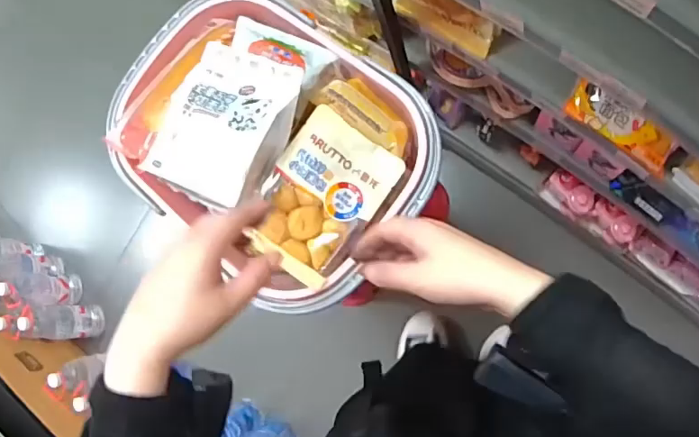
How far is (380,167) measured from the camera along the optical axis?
61.6 centimetres

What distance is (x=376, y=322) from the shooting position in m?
1.393

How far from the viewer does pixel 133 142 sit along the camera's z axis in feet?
2.204

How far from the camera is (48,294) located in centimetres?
142.3

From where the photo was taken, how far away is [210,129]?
1.883 ft

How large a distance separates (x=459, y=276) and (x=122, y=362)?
0.224m

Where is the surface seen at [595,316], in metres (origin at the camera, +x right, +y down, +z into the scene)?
(0.154, 0.062, 0.319)

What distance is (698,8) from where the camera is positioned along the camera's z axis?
355 mm

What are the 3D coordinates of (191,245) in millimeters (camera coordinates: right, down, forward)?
(-101, 17, 345)

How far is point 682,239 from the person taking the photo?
2.864ft

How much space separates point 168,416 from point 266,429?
1.044m

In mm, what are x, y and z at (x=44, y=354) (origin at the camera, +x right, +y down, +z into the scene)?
(-843, 378, 1331)

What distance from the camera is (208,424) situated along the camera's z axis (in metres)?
0.362

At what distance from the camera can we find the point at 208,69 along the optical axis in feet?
1.985
